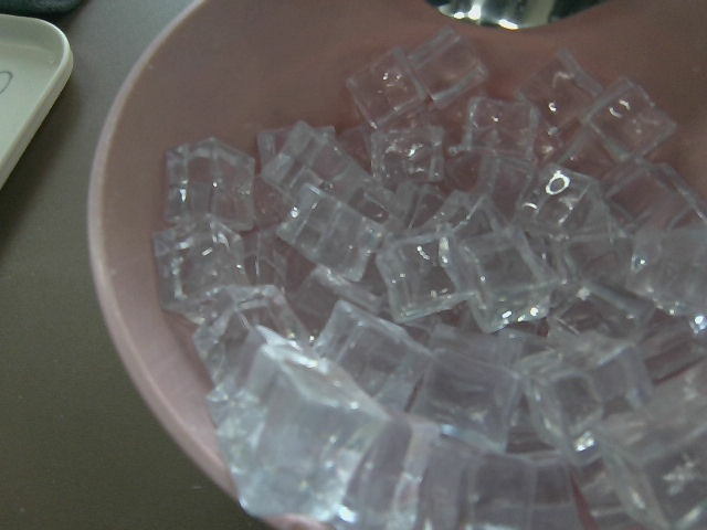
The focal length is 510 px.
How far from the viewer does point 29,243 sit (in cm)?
23.1

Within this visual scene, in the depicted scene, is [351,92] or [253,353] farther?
[351,92]

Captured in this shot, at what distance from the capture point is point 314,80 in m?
0.195

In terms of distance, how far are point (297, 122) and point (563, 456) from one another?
0.143 m

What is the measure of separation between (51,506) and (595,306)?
0.205 meters

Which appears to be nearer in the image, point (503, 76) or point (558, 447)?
point (558, 447)

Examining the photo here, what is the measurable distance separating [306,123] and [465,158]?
63mm

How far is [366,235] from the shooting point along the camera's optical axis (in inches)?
7.13

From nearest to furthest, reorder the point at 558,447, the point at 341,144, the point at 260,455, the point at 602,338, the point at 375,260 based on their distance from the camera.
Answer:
the point at 260,455 → the point at 558,447 → the point at 602,338 → the point at 375,260 → the point at 341,144

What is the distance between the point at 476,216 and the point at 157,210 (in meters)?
0.109

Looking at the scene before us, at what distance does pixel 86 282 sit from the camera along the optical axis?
0.731 ft

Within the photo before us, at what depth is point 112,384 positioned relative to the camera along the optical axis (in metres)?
0.204

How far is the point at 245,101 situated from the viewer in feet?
0.590

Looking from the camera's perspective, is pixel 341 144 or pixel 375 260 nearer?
pixel 375 260

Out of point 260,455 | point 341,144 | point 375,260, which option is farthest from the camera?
point 341,144

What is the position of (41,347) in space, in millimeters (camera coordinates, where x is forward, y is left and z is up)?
(210, 128, -33)

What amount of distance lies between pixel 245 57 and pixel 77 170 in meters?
0.126

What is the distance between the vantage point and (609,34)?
19.1 cm

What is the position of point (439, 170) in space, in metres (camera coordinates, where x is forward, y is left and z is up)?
(0.201, -0.033, 0.038)

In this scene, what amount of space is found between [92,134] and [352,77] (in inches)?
5.62

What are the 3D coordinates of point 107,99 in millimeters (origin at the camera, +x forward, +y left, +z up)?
(268, 129, 88)

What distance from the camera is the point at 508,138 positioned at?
0.201m

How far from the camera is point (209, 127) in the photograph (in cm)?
17.1
